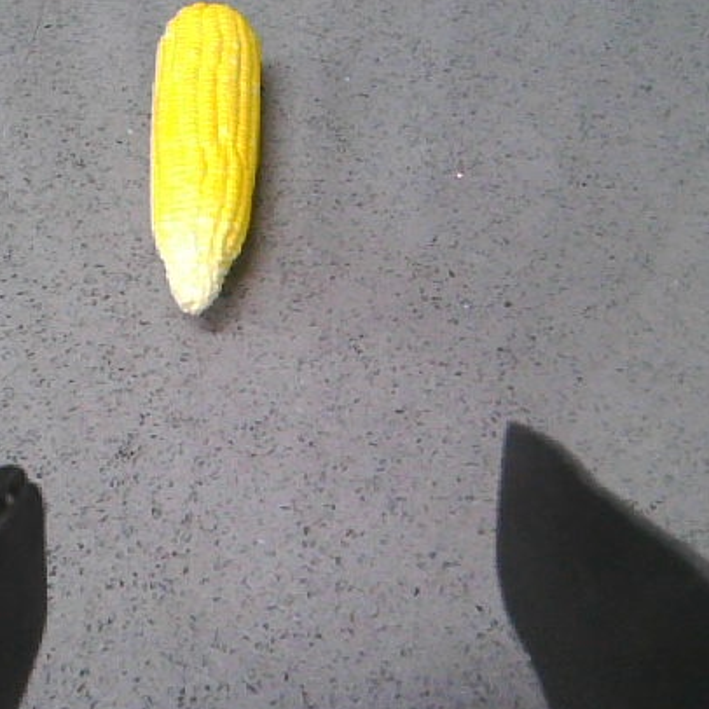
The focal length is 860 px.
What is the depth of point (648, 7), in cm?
50.3
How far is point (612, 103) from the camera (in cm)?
44.7
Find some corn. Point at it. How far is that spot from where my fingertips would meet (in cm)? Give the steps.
Where the fingertips would meet: at (282, 521), depth ~ 11.7 cm
Corn: at (208, 53), depth ~ 40.1 cm
Forward = object depth - fingertip depth = 40.1 - 11.7 = 28.4 cm
Right of the fingertips ~ -2.7 cm
Down from the fingertips ~ -14.0 cm
Distance = sqrt(forward**2 + right**2 + down**2) = sqrt(28.4**2 + (-2.7)**2 + (-14.0)**2) = 31.8 cm
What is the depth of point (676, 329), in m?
0.353
